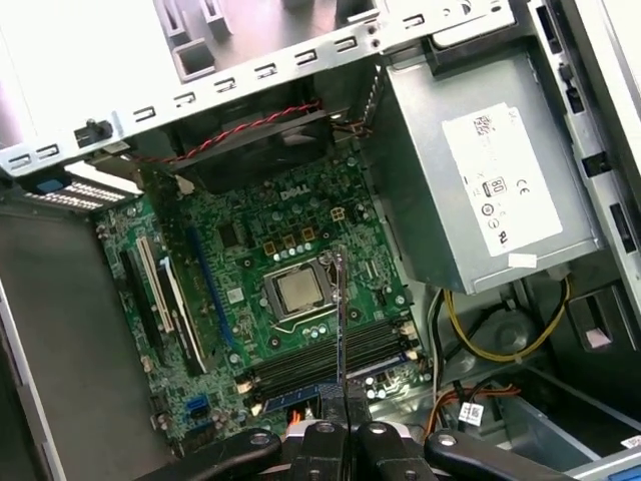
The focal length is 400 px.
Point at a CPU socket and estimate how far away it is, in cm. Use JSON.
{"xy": [298, 290], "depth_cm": 35.1}
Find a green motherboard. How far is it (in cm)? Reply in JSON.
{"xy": [225, 276], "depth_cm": 35.7}
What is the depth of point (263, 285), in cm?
35.4
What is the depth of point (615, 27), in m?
0.201
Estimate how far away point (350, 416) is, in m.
0.135
